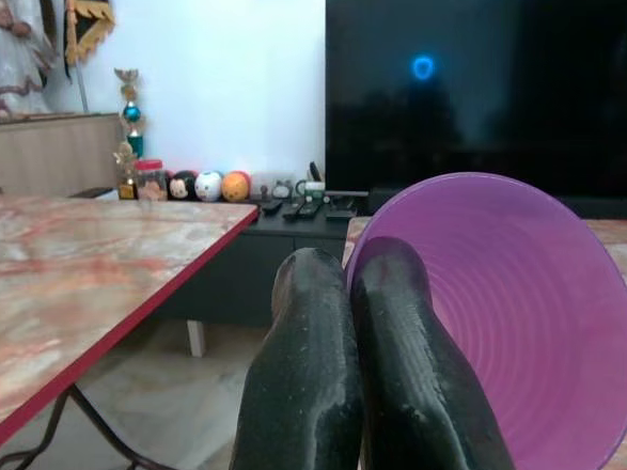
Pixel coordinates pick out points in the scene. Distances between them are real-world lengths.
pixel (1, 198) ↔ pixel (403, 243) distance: 127.0 cm
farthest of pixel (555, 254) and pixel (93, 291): pixel (93, 291)
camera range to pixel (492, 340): 13.4 cm
